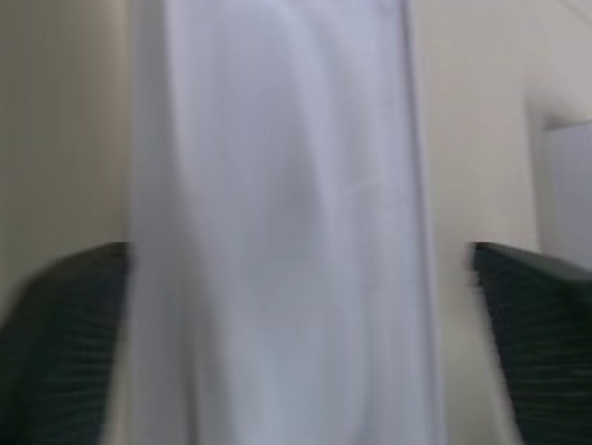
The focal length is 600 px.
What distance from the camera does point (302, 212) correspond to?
16.7 cm

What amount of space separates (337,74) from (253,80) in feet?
0.131

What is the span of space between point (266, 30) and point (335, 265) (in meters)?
0.070

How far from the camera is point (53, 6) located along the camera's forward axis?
0.123 meters

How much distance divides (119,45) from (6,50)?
2.7 centimetres

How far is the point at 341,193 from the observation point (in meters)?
0.182

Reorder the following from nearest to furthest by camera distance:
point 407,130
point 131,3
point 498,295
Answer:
point 498,295 → point 131,3 → point 407,130

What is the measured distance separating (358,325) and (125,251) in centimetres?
9.8

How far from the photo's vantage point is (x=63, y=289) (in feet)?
0.245

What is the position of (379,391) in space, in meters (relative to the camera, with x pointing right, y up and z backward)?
(0.025, -0.051, -0.182)

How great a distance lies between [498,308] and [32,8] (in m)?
0.108

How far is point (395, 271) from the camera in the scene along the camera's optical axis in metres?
0.197

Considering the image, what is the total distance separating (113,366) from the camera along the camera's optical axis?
90 mm

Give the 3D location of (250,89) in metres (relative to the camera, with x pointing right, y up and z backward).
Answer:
(-0.012, 0.035, -0.157)

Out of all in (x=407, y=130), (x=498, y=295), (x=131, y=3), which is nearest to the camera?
(x=498, y=295)

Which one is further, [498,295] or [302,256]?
[302,256]

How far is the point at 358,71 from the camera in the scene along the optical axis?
196mm

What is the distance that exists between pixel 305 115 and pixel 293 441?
9.0 centimetres

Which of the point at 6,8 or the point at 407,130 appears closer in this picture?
the point at 6,8

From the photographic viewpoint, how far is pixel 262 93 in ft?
0.527

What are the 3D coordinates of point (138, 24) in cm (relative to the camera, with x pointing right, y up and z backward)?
(-3.7, 4.6, -13.5)

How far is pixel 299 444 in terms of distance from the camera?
0.150 meters

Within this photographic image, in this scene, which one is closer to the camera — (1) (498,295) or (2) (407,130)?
(1) (498,295)
